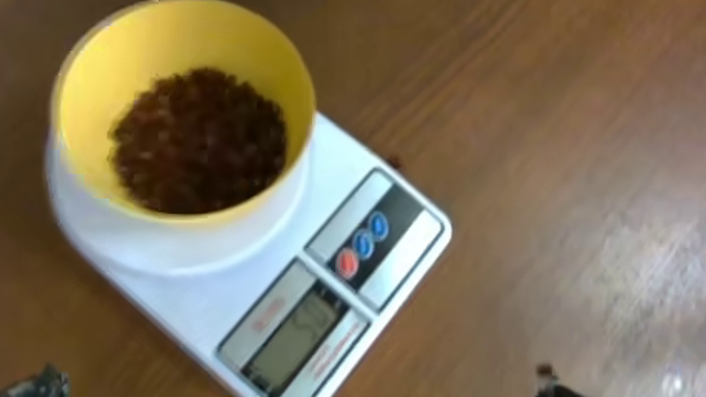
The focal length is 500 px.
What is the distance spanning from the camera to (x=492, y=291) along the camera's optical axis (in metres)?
0.308

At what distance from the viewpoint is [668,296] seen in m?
0.325

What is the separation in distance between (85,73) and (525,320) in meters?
0.278

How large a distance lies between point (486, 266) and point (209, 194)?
173mm

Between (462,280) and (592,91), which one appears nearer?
(462,280)

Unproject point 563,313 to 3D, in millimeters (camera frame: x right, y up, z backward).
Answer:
(127, -70, -310)

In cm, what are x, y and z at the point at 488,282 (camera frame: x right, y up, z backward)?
(8.2, -5.2, -31.0)

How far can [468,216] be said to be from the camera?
325 millimetres

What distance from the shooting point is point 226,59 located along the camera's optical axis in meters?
0.277

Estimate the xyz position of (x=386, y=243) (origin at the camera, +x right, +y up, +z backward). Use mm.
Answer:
(19, -26, -290)

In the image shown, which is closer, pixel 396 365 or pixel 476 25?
pixel 396 365

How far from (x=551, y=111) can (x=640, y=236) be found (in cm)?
10.1

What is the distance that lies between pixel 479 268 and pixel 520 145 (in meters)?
0.094

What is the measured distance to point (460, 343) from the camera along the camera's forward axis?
0.963 ft

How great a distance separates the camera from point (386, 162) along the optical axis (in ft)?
1.082

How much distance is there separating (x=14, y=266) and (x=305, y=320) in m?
0.173

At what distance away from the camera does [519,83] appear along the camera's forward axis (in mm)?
370

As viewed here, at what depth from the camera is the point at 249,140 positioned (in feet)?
0.867

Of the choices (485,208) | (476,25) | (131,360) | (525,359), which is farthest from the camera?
(476,25)

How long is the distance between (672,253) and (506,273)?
0.114m

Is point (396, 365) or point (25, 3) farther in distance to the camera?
point (25, 3)

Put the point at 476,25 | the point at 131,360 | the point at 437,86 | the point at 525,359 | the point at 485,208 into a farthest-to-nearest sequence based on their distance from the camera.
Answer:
the point at 476,25 > the point at 437,86 > the point at 485,208 > the point at 525,359 > the point at 131,360

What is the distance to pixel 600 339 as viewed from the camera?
308 mm
